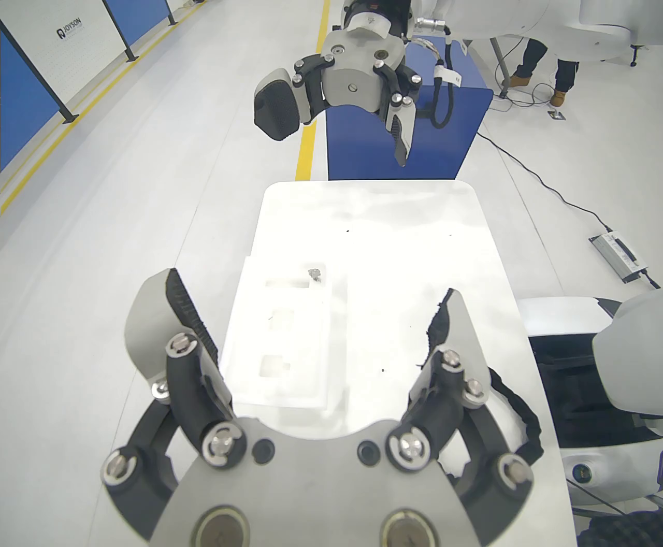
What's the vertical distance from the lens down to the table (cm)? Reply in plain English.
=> The camera is at 49.6cm.
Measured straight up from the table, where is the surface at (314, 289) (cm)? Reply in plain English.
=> It's 2.9cm up.
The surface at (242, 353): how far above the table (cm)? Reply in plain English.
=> It's 3.0cm up.
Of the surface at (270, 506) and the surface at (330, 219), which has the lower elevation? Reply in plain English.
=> It's the surface at (330, 219).
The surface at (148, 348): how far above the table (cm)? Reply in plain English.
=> It's 41.7cm up.
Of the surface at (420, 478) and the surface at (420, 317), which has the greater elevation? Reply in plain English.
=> It's the surface at (420, 478).
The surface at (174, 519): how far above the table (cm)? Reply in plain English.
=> Its height is 43.3cm.
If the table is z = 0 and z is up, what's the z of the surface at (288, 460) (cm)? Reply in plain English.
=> It's 42.7cm up.
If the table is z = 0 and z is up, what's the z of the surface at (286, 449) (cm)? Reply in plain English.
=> Its height is 42.6cm.
